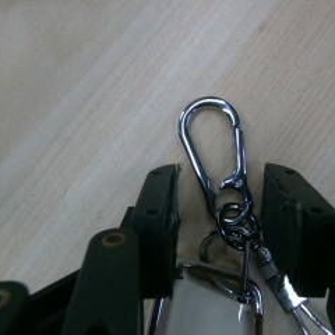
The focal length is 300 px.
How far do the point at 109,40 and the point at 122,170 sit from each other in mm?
49

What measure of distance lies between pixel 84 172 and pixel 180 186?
37 mm

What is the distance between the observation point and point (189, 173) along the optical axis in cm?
11.3

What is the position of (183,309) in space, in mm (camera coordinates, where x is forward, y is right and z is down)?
(104, 6, 49)

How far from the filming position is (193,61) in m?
0.112

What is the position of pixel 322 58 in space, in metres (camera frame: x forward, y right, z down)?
(0.107, 0.058, -0.041)

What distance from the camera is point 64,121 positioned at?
0.118 metres

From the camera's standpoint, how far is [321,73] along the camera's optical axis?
0.107m

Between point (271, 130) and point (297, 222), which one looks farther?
point (271, 130)

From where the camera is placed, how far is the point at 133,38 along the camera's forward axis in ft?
0.376

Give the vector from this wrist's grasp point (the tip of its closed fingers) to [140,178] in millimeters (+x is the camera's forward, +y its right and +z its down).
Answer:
(3, -31, -4)

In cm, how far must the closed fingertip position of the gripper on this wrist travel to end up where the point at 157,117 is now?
3.6

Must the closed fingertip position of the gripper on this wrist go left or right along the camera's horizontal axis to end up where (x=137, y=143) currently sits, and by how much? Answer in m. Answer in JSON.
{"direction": "left", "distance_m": 0.032}

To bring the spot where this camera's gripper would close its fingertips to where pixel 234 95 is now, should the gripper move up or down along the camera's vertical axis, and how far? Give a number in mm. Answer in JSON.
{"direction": "up", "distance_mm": 34}

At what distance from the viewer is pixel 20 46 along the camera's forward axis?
0.120 meters

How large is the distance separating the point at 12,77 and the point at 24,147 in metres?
0.027

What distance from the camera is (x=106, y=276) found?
2.30 inches

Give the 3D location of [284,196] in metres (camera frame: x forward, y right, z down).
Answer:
(0.075, 0.030, 0.007)

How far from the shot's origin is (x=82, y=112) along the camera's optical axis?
0.385ft

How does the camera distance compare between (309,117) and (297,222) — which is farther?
(309,117)

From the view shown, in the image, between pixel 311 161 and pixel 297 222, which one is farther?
pixel 311 161

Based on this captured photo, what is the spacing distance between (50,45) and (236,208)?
0.304 ft

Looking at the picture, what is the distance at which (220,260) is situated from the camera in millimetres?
113

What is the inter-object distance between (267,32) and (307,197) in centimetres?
6.9

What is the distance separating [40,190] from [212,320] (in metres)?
0.079
